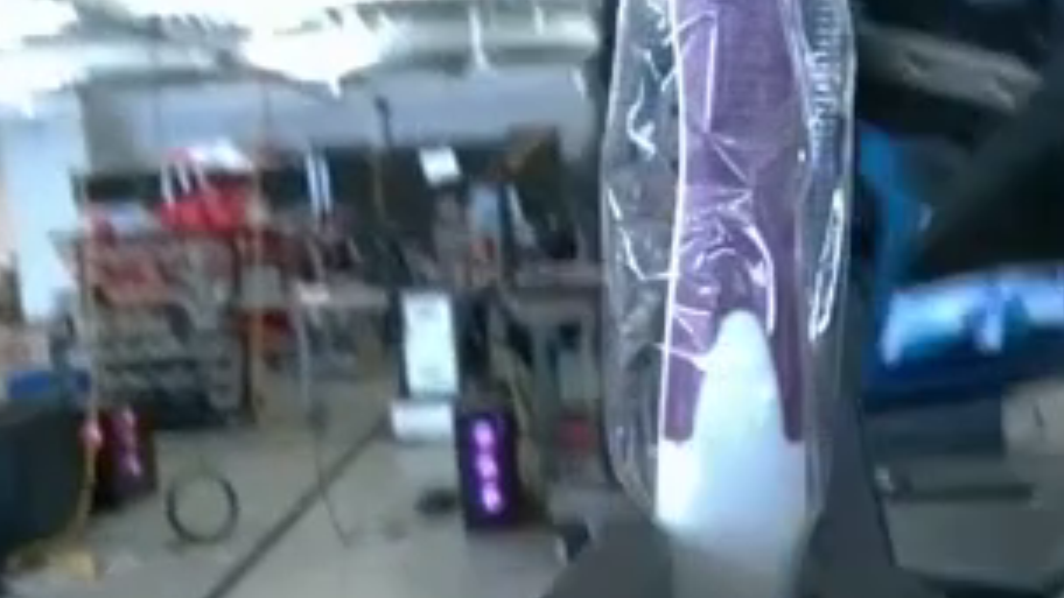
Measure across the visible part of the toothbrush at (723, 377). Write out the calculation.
Real size: about 1.3 cm
Endpoints: (663, 377), (799, 377)
Apparent size = 799 - 663 = 136 px
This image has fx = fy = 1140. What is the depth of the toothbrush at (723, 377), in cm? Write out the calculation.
Distance from the camera = focal length * real size / apparent size = 1140 * 1.3 / 136 = 10.9 cm
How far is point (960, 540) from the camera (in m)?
0.840
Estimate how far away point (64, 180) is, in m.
5.060
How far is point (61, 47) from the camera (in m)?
5.019
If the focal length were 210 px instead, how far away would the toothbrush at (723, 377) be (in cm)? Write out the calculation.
Distance from the camera = focal length * real size / apparent size = 210 * 1.3 / 136 = 2.0 cm
